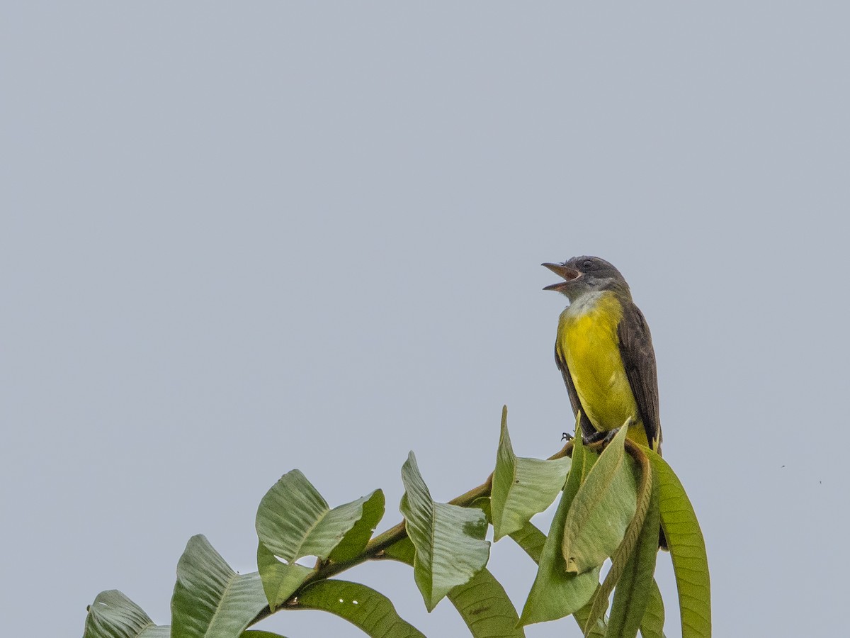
Q: Estimate depth: the green leaf seen at (552, 567).
A: 82.9 cm
Q: How much is the width of the plant branch seen at (389, 540)?
A: 0.8 cm
